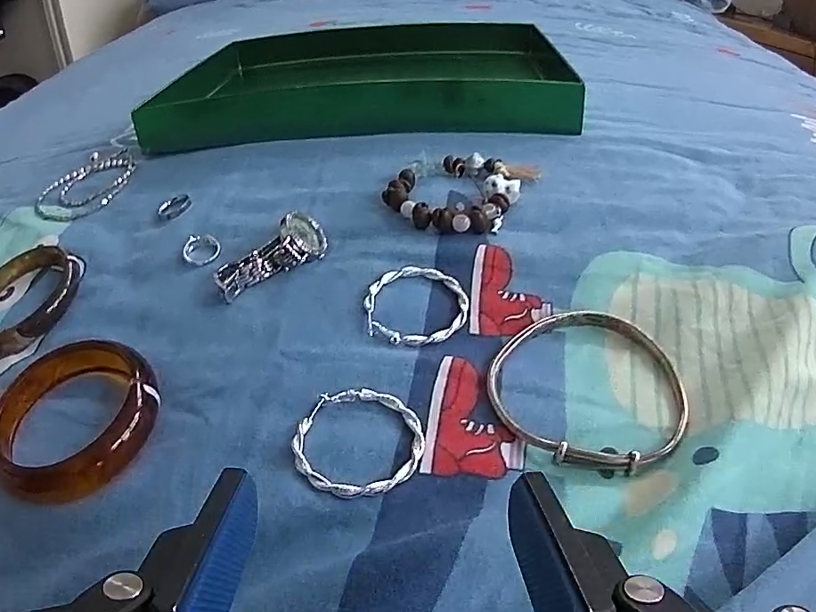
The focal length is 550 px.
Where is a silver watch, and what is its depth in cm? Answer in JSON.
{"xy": [298, 241], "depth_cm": 23.1}
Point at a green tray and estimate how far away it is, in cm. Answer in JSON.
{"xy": [338, 61], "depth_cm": 47.8}
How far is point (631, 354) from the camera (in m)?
0.185
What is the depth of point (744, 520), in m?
0.131
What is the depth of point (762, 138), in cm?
31.6
